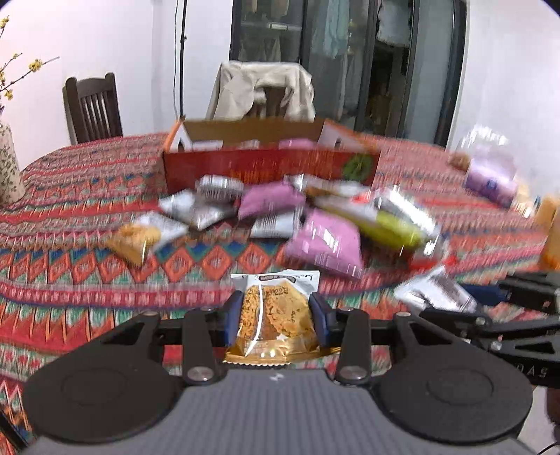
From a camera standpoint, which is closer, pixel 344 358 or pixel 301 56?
pixel 344 358

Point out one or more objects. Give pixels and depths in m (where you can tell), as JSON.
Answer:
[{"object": "clear-fronted cookie packet", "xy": [276, 311]}, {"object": "patterned tablecloth", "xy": [70, 217], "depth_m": 0.283}, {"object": "loose snacks", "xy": [322, 241], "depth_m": 0.241}, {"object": "open red box", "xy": [269, 168], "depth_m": 0.353}]

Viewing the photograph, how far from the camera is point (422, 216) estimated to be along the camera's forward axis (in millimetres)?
285

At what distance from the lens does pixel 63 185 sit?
14.31 inches

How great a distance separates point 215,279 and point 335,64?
2708 millimetres

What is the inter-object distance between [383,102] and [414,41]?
142.6 centimetres

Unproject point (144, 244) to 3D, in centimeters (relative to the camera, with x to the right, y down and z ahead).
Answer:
(-13.1, 1.1, 23.3)

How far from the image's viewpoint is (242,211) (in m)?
0.29

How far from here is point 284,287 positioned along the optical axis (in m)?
0.15

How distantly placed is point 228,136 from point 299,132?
15.8 cm

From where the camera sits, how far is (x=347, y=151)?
0.37m

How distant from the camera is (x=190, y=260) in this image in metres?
0.24

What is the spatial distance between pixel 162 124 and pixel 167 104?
163 millimetres

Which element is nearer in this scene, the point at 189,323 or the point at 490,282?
the point at 189,323

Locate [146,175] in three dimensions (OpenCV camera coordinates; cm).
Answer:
(-22.5, -10.0, 40.3)

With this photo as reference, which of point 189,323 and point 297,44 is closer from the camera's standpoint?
point 189,323

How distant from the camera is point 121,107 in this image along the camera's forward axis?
110.3 centimetres

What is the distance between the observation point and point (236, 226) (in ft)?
0.97
